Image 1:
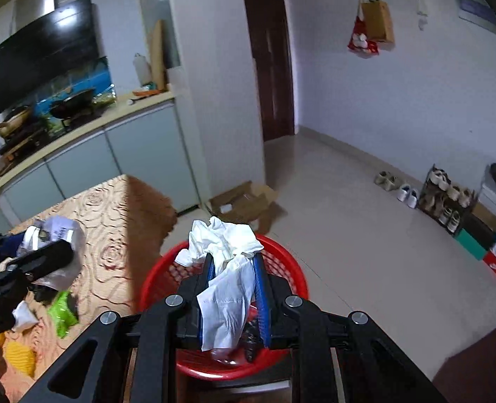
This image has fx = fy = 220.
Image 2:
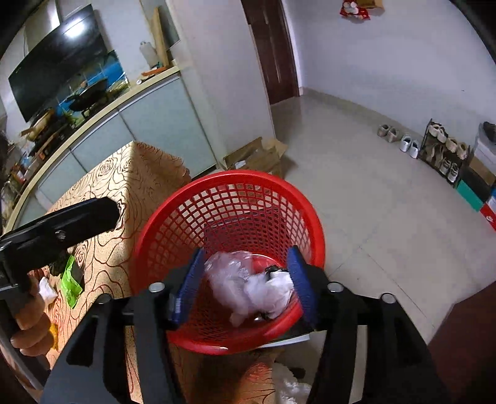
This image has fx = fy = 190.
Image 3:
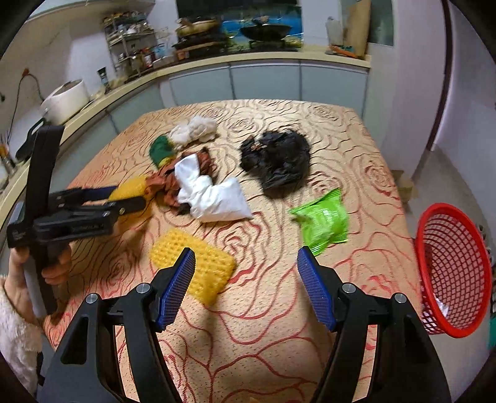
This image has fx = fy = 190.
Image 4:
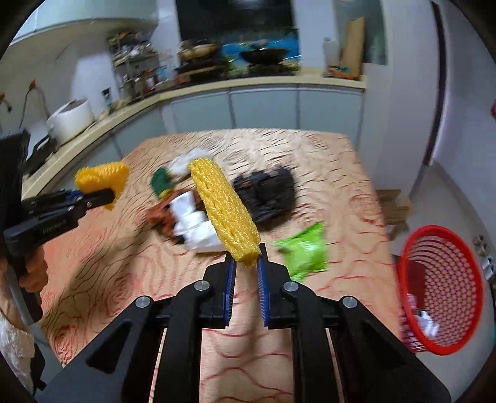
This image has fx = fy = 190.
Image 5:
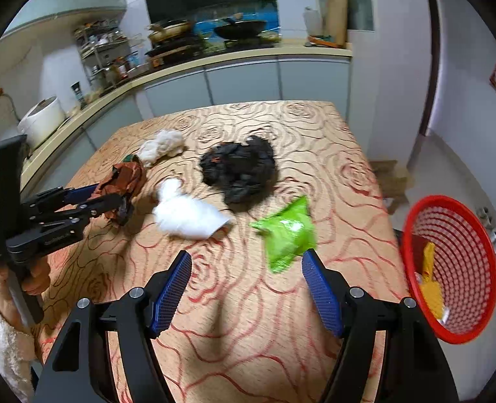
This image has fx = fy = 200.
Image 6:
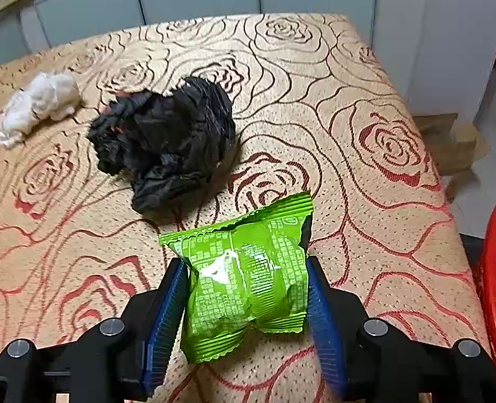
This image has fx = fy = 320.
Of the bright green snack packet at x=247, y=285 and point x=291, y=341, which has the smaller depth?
The bright green snack packet at x=247, y=285.
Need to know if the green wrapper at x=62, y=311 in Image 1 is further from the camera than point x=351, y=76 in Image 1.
No.
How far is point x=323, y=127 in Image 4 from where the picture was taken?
957 mm.
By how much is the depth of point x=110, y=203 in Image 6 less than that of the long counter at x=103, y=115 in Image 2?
515 mm.
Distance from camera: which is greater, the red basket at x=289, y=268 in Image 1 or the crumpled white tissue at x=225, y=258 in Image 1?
The red basket.
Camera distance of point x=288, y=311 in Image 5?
138 mm.
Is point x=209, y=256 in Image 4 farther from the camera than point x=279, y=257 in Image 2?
No.
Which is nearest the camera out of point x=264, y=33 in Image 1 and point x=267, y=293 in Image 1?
Point x=267, y=293 in Image 1.
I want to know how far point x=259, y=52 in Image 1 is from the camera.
1642 mm.
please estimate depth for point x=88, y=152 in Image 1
835 mm.
